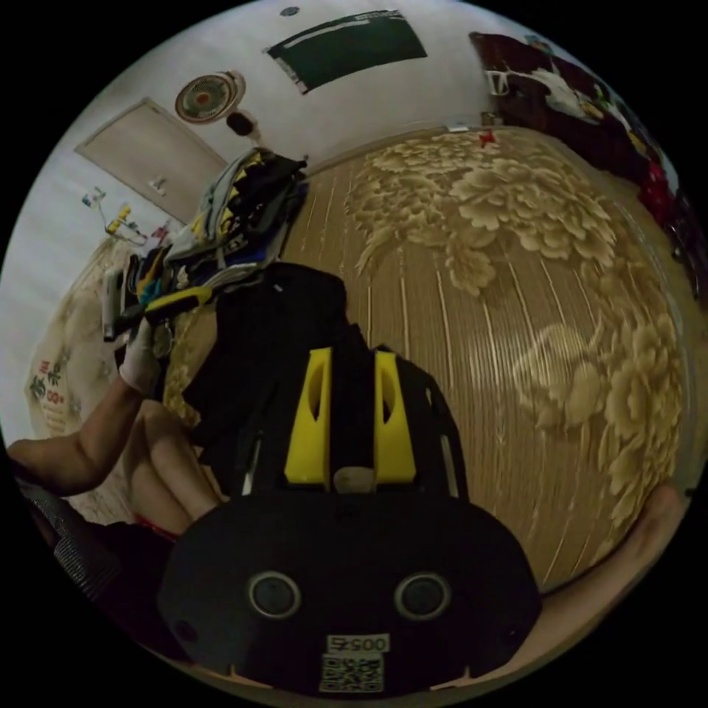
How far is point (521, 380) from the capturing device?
0.188m

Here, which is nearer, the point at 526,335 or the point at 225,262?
the point at 526,335

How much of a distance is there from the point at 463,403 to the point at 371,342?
0.463 feet

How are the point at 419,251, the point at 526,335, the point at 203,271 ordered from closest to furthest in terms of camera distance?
1. the point at 526,335
2. the point at 419,251
3. the point at 203,271

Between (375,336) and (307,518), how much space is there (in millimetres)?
251

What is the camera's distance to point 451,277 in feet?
0.834

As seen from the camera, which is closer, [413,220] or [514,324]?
[514,324]

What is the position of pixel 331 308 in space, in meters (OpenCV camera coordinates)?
(-0.036, -0.077, 0.309)

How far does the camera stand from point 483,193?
260 millimetres

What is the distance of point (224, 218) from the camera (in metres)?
0.303

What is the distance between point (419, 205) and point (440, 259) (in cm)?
14.7

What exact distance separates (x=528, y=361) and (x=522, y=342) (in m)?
0.024

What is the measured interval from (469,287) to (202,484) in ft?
2.085

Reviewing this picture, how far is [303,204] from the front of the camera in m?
0.484

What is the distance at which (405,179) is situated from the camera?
13.66 inches

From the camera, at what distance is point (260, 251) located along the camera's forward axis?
37.2 centimetres

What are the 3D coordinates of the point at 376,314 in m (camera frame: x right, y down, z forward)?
(0.030, -0.064, 0.291)

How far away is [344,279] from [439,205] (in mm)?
224

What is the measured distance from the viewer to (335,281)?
1.073 feet

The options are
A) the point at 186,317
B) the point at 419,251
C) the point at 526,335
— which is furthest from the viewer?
the point at 186,317

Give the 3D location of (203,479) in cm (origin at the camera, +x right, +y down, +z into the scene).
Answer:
(-35.6, 28.2, 35.7)

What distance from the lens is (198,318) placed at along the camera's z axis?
0.577 meters

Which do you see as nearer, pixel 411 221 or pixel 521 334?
pixel 521 334
